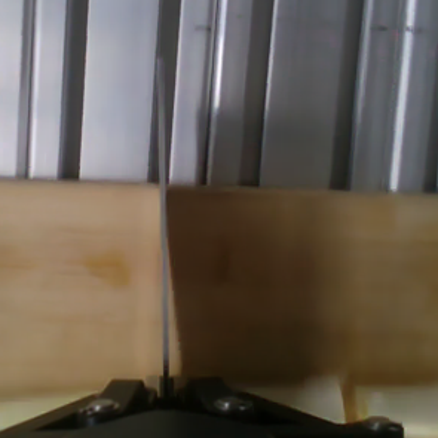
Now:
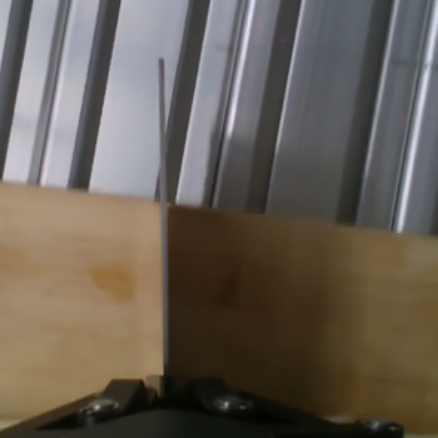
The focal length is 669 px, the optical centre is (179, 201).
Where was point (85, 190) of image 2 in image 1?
[76, 180]
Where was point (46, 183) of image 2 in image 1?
[35, 174]
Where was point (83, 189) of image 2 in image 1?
[74, 179]
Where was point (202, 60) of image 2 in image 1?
[186, 37]
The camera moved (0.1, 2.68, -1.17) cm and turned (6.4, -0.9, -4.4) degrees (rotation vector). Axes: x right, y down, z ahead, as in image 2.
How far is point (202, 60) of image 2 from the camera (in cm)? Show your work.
Match in image 1: (186, 37)
Lens distortion: small
Without the rotation = (186, 37) rotated by (-6.4, 0.9, 4.4) degrees = (206, 116)
Disparity in y = 116 - 60 = 56 px
Pixels from centre = 116 - 201 = -85 px
Depth = (focal length × move down - pixels from centre × move ahead) / disparity = (669 × 2.68 - (-85) × (-1.17)) / 56 = (1792.92 - 99.45) / 56 = 1693.47 / 56 = 30.2 cm
